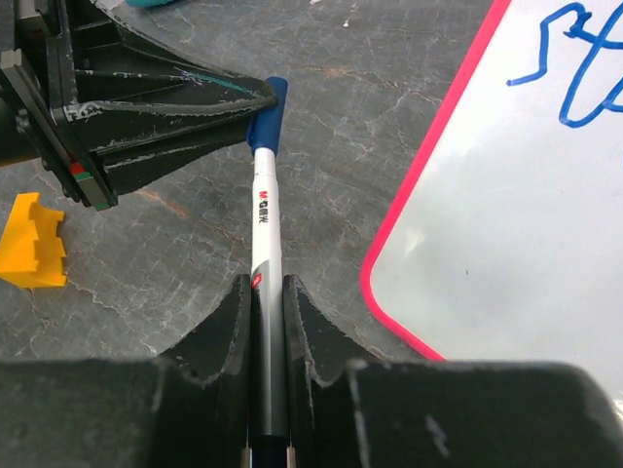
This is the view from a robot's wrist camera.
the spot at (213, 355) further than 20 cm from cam No.
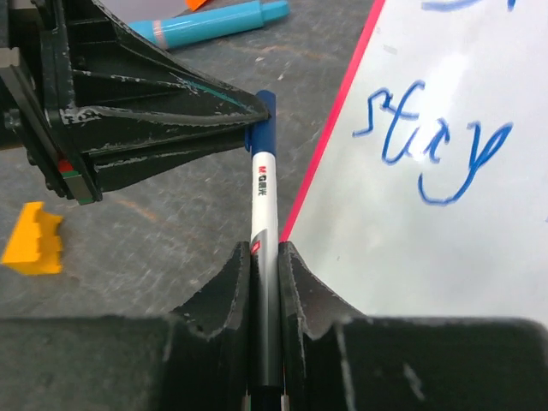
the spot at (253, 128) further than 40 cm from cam No.
